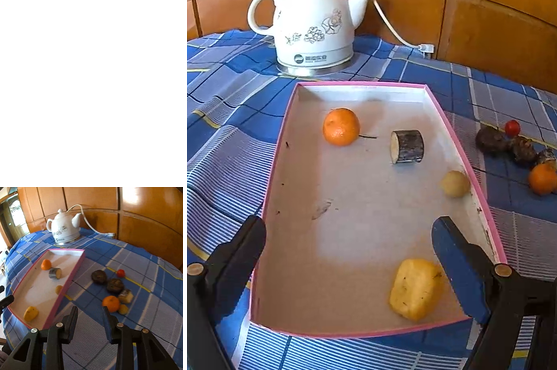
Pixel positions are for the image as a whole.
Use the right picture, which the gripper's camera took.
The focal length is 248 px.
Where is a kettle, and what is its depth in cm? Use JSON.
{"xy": [312, 25], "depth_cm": 36.0}
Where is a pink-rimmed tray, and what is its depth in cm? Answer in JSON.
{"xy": [286, 159], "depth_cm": 25.5}
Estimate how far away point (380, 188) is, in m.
0.238
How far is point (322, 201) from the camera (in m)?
0.225
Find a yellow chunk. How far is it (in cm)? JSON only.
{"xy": [416, 289], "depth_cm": 14.3}
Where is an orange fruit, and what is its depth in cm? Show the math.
Position in the image: (341, 126)
Edge pixels: (322, 127), (360, 127)
Span in the image = 360 - 322 = 38 px
True span: about 4.0 cm
Depth = focal length * true span / span in the image = 248 * 4.0 / 38 = 26.1 cm
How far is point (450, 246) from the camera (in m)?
0.090
